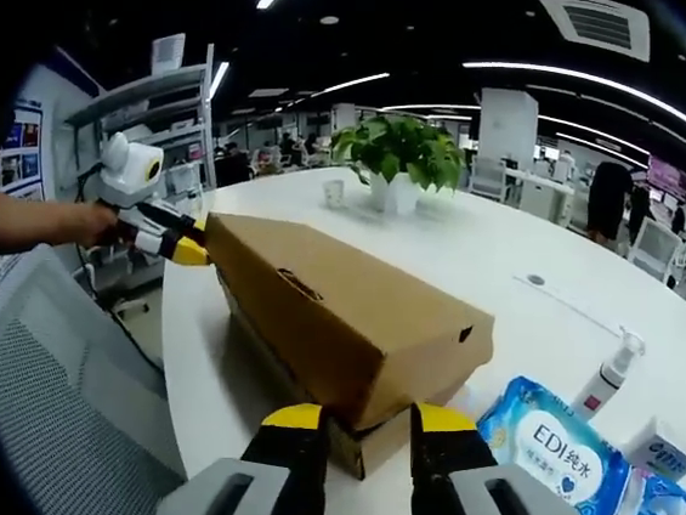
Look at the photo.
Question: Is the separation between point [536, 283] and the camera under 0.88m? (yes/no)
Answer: yes

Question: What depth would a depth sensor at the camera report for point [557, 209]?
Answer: approximately 2.281m

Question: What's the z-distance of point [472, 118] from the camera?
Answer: approximately 4.983m

